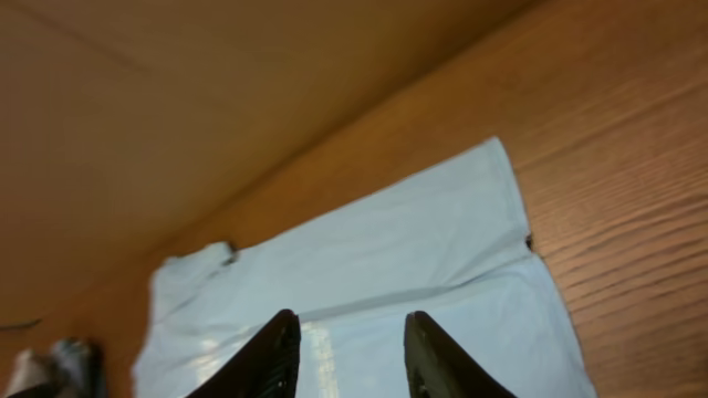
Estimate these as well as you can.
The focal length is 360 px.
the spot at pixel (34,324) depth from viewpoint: 85.5cm
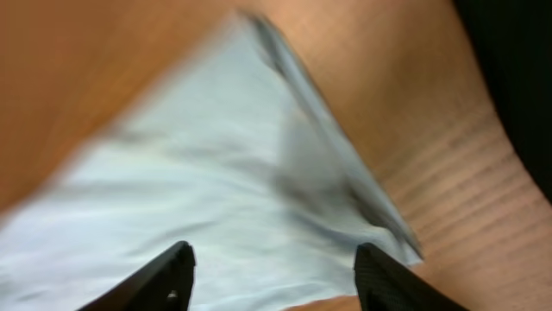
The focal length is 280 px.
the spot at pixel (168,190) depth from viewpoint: 19.9cm
